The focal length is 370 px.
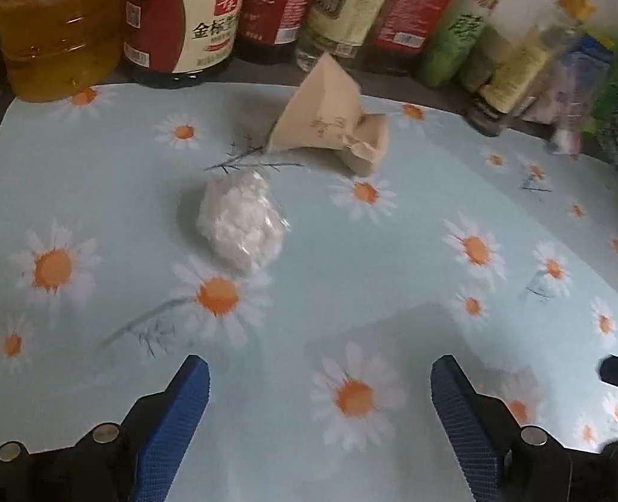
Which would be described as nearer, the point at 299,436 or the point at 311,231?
the point at 299,436

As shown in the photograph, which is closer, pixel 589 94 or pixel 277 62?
pixel 277 62

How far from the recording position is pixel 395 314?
0.23 meters

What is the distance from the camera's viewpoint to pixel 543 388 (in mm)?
236

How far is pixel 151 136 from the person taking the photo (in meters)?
0.24

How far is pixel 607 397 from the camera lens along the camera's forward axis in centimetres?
25.2

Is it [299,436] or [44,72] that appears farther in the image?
[44,72]

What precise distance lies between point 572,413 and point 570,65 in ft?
1.33

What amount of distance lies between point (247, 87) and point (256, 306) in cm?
19.2

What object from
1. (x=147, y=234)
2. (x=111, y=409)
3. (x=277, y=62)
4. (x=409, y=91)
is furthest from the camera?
(x=409, y=91)

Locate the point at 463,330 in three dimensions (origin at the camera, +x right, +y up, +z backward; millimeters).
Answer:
(109, -56, -238)

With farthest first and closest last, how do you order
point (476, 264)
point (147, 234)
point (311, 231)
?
point (476, 264) > point (311, 231) > point (147, 234)

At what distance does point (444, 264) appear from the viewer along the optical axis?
26.0 cm

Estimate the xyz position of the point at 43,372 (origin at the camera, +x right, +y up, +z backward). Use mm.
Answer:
(-146, -64, -154)

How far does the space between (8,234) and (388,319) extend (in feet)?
0.84

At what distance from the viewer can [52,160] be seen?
0.691 ft

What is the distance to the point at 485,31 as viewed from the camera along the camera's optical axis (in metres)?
0.33

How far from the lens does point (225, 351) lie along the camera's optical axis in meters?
0.19

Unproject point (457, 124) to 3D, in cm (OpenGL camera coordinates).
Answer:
(15.8, 13.8, -35.6)

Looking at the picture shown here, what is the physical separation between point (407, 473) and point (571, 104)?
46.7 cm

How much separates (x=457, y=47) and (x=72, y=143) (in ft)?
1.21

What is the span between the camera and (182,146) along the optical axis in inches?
9.64

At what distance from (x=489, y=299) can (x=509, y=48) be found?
28.0 cm
